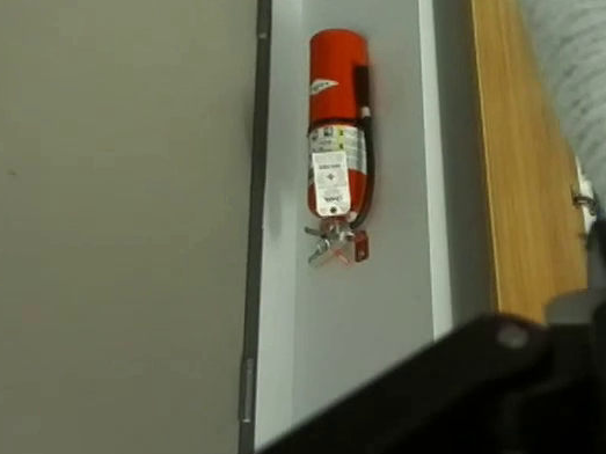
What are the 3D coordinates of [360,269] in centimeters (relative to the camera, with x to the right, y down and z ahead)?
(12.8, 9.2, 187.4)

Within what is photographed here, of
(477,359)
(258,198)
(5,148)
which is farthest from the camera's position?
(258,198)

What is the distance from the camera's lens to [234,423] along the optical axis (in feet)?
6.04

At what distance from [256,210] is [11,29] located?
62.8 centimetres

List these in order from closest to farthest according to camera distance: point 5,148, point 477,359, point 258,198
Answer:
point 477,359
point 5,148
point 258,198

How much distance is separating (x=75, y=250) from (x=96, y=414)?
300 millimetres

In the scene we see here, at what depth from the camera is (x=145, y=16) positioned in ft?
6.34

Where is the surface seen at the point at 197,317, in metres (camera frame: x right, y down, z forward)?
(-0.207, 0.184, 1.841)

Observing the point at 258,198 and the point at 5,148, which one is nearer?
the point at 5,148

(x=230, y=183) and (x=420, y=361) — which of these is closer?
(x=420, y=361)

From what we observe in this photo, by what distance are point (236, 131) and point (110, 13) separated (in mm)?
374

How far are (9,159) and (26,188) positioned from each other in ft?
0.19

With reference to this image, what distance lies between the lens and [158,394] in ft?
5.72

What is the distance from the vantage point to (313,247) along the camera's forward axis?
6.530 feet

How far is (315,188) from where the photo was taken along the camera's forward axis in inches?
73.08

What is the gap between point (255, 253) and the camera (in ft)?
6.52

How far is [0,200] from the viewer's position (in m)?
1.63

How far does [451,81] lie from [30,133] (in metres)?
0.86

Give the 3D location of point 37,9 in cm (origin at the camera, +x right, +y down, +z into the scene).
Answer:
(-50.5, -42.7, 176.5)

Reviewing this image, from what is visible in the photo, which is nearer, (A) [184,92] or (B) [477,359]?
(B) [477,359]

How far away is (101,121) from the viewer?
1.80m

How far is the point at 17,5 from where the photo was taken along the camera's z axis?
173.5cm

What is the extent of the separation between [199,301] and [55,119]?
0.46 meters
